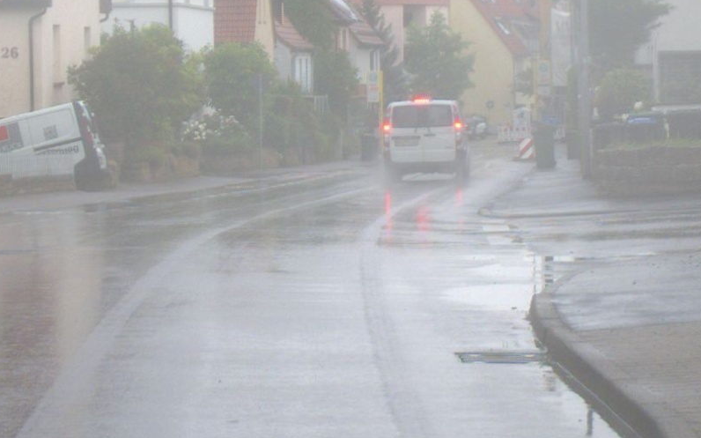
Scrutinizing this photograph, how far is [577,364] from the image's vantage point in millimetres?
16391

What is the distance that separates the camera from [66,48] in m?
70.0

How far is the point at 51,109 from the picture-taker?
6269cm

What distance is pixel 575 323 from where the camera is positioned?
17601mm

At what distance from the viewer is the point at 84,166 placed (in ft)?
191

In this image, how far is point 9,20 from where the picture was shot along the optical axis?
70057mm

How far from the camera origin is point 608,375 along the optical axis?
49.1 ft

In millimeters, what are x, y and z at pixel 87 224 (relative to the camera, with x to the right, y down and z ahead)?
(-5464, 119, 62668)

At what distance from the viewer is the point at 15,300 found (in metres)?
70.4

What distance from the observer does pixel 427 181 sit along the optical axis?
222 ft

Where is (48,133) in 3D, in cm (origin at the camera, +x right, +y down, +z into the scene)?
(-628, -176, 6263)
